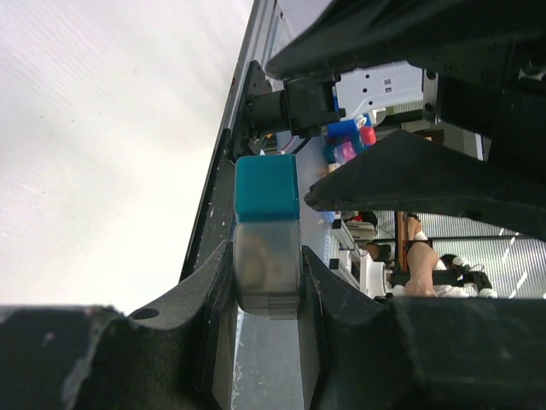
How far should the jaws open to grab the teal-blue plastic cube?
0.022m
